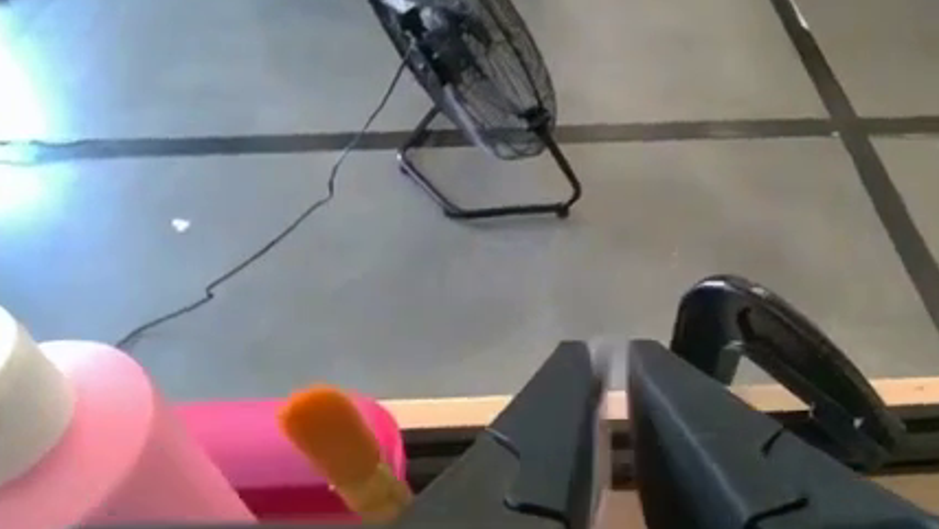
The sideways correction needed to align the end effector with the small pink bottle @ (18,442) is 0.10 m left.
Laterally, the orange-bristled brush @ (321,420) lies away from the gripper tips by 0.05 m left.
